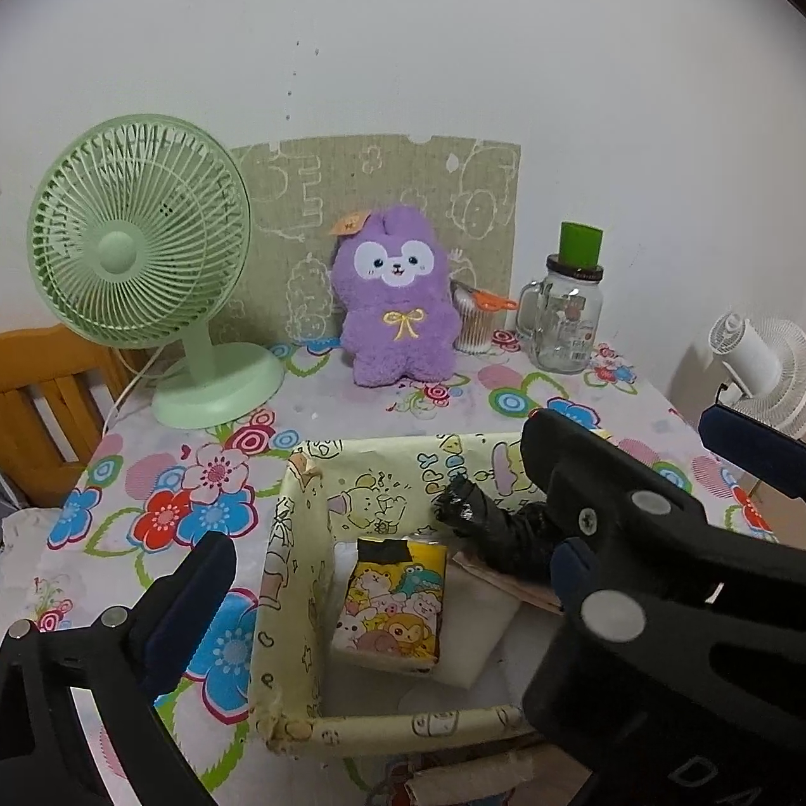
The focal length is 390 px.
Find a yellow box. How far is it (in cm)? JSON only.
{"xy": [286, 553], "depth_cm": 16.3}
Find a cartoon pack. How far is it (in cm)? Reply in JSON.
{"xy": [391, 607], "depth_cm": 17.6}
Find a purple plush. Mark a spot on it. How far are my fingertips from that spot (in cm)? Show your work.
Where the fingertips would meet: at (390, 526), depth ≈ 13.1 cm
Purple plush: at (397, 300), depth ≈ 40.3 cm
Ahead = object depth − fingertip depth = 40.3 − 13.1 = 27.2 cm
Right of the fingertips ≈ 0.7 cm
Down from the fingertips ≈ -16.8 cm
Distance = √(ahead² + right² + down²) = √(27.2² + 0.7² + (-16.8)²) = 32.0 cm
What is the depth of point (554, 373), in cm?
45.8
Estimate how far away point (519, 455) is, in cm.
22.0
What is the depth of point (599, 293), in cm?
39.8
